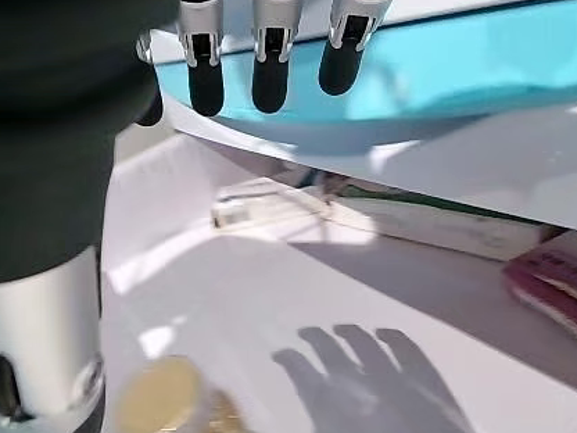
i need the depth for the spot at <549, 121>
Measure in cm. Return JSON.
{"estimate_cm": 15.4}
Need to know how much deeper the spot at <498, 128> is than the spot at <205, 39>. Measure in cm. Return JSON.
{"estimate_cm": 4.4}
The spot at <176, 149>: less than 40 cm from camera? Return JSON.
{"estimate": false}
